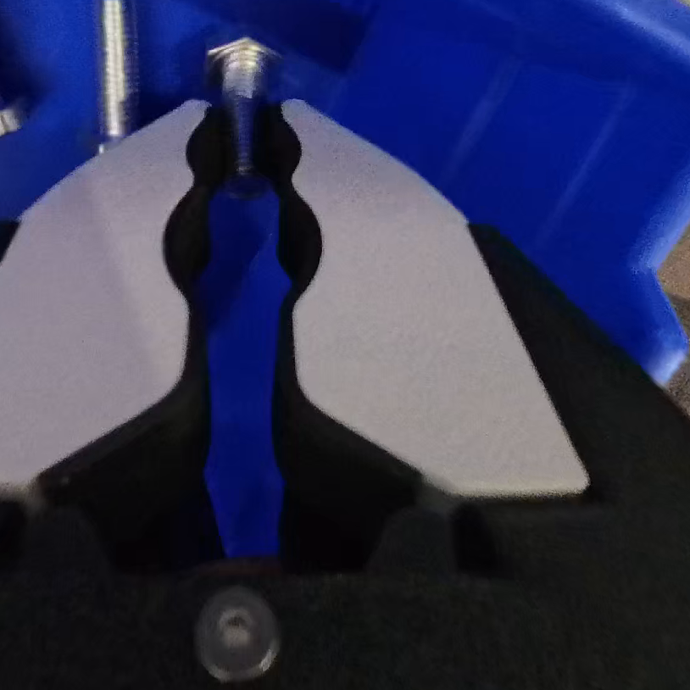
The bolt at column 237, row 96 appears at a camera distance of 5.0 inches.
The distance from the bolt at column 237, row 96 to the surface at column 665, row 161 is 2.9 inches.
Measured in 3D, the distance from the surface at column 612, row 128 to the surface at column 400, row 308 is 2.0 inches.
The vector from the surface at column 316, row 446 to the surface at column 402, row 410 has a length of 0.4 inches.
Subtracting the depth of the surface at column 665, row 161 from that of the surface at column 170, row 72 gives 1.8 inches.
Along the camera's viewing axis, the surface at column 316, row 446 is 3.0 inches out.
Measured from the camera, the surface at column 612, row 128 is 4.3 inches away.
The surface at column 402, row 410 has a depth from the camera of 3.0 inches.
